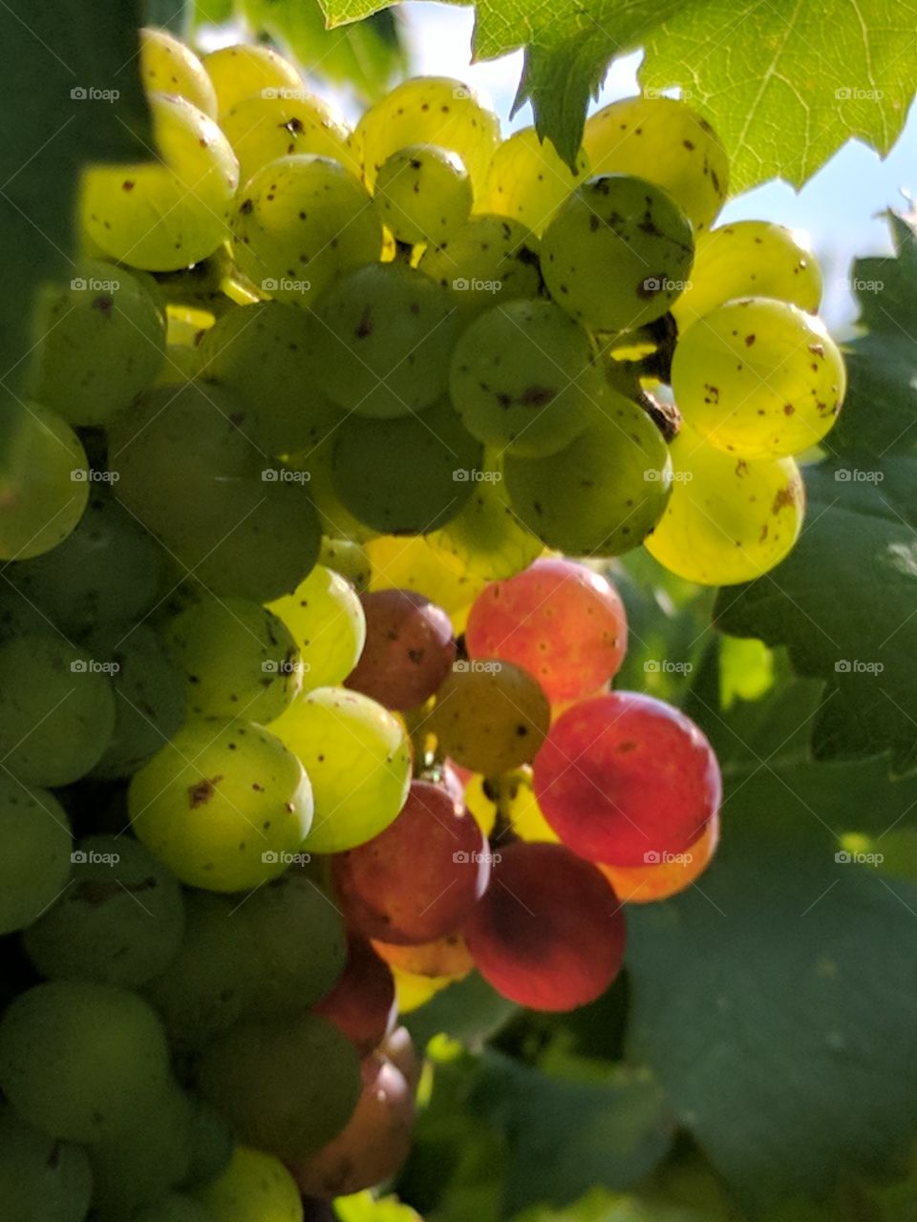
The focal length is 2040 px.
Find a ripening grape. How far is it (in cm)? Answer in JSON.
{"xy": [628, 780], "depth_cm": 18.0}
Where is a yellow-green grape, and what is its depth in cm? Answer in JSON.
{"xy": [223, 806], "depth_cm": 15.5}
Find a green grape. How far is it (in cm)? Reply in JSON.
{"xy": [165, 193], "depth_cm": 15.2}
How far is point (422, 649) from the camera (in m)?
0.178
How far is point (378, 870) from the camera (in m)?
0.175
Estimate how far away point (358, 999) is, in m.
0.176
